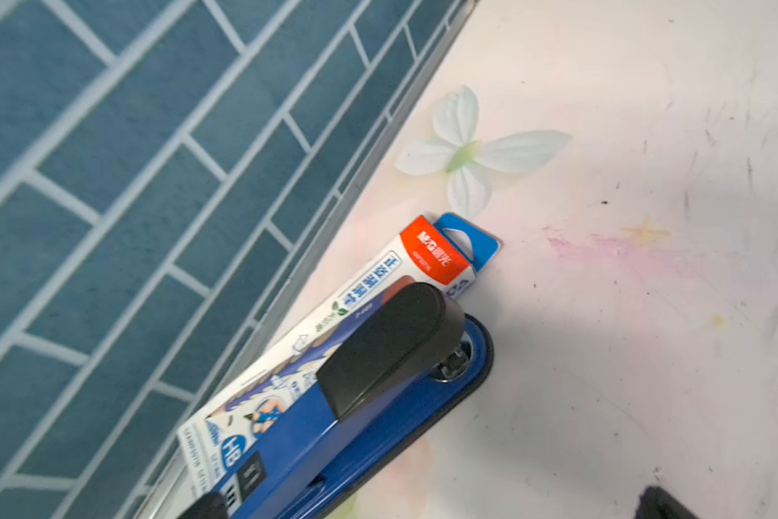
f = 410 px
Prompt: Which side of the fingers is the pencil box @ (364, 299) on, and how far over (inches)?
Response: 1.6 to the left

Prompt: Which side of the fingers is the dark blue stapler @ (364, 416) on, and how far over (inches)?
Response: 1.1 to the left

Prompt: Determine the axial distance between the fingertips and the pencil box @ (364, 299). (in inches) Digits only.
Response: 5.7

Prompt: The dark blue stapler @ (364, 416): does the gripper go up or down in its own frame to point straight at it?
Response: down

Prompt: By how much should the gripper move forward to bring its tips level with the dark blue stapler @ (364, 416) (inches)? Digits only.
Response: 2.8

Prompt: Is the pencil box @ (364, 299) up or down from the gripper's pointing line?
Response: down

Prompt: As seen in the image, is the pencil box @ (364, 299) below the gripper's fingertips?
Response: no

